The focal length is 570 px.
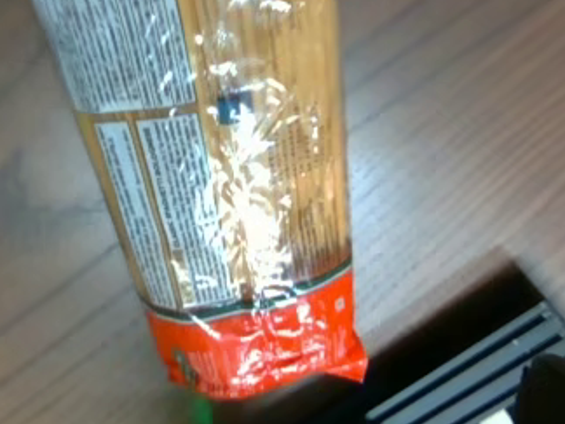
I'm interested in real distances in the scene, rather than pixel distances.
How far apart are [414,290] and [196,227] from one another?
0.13 meters

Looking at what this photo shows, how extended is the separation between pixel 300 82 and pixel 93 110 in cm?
6.1

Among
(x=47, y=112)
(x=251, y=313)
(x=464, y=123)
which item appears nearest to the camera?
(x=47, y=112)

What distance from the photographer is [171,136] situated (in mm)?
163

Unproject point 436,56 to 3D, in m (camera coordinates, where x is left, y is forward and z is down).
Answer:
(-0.054, 0.207, -0.055)

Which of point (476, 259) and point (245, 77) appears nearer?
point (245, 77)

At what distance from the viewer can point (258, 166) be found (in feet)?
0.58

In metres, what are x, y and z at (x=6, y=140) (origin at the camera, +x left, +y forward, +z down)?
(0.096, 0.185, -0.025)

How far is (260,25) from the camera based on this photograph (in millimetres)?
152

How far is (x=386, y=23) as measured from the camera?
0.20 metres

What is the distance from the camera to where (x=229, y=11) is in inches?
5.78

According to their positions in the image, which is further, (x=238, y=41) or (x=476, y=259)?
(x=476, y=259)

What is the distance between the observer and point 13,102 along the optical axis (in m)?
0.18

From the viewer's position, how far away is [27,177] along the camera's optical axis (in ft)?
0.64

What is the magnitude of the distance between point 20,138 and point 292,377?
0.456ft

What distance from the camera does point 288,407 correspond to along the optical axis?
30.5 cm

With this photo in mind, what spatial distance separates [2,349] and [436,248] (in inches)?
7.80

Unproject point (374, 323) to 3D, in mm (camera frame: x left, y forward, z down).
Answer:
(-43, 281, 53)

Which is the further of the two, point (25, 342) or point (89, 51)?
point (25, 342)

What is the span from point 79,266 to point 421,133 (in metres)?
0.14

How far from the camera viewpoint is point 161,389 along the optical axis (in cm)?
27.7

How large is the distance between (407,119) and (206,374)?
0.408 feet

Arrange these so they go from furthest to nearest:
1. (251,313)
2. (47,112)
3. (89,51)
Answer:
(251,313)
(47,112)
(89,51)
